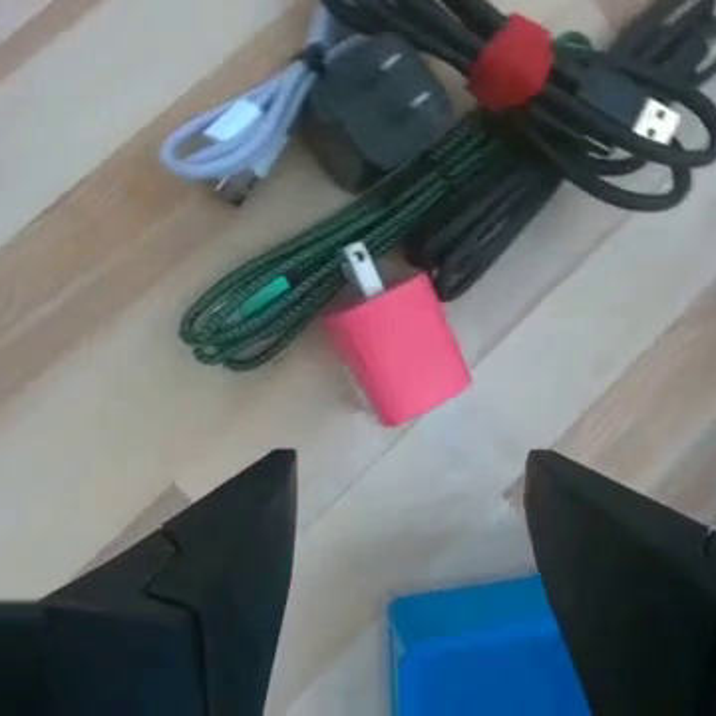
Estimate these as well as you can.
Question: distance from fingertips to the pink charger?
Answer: 0.087 meters

